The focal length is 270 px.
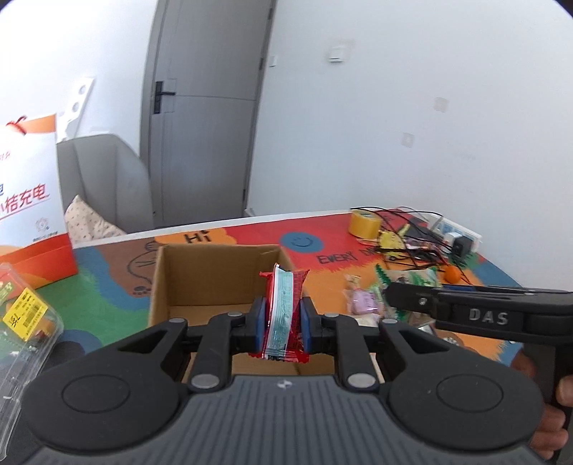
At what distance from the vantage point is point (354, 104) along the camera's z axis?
110.5cm

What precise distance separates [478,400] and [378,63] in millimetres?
1253

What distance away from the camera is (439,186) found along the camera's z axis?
82.8 cm

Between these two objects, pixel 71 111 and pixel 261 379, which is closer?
pixel 261 379

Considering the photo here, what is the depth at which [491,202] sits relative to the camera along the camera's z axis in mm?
659

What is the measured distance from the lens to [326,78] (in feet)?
4.016

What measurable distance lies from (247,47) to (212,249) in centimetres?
194.6

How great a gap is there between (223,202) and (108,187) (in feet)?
4.582

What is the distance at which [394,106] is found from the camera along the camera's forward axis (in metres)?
0.920

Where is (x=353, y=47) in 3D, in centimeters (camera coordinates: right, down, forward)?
(33.7, -93.3, 101.4)

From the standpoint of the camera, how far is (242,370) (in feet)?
0.901

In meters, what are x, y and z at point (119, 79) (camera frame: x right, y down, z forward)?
(-1.080, -1.061, 1.271)

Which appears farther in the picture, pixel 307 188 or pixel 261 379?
pixel 307 188

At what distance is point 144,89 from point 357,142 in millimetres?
1423

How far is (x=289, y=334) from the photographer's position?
0.128 meters

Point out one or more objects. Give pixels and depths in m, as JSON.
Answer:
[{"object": "red snack packet", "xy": [284, 314], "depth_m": 0.132}, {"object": "cardboard box", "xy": [215, 272], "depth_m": 0.328}]

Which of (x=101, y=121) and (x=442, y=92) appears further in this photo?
(x=101, y=121)

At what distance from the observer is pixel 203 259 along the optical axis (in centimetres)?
31.9
